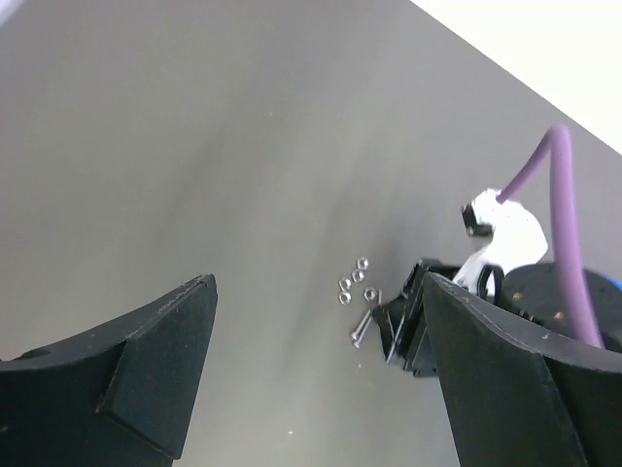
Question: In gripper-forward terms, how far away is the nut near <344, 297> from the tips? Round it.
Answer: 13 centimeters

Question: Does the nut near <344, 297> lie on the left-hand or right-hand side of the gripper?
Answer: right

